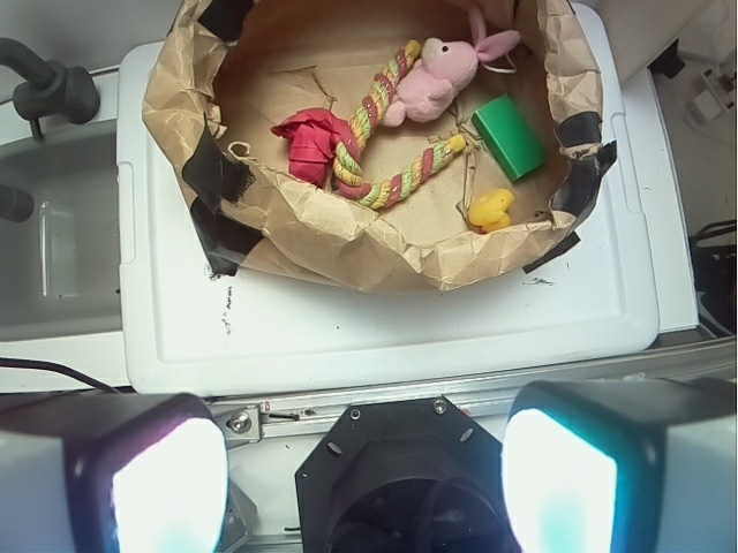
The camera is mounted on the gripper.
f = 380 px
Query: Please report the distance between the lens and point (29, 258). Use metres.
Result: 0.328
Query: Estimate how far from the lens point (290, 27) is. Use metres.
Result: 0.283
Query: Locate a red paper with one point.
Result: (309, 141)
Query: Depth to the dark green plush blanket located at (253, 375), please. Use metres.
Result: Can't see any dark green plush blanket.
